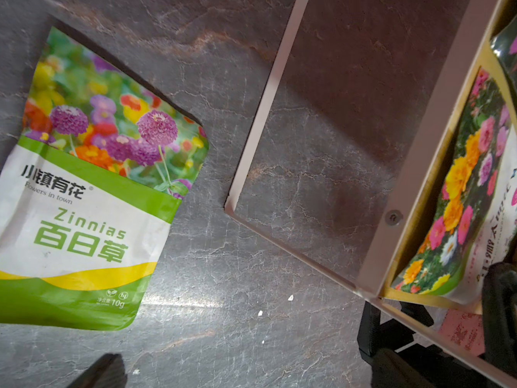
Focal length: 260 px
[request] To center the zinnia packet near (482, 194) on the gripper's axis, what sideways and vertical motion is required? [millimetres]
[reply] 133 millimetres to the right, then 33 millimetres up.
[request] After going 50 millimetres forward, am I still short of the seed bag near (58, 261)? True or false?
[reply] True.
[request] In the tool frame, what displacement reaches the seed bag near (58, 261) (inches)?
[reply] 5 inches to the left, then 1 inch down, then 4 inches forward.
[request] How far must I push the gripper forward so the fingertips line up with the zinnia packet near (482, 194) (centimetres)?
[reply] 7 centimetres.
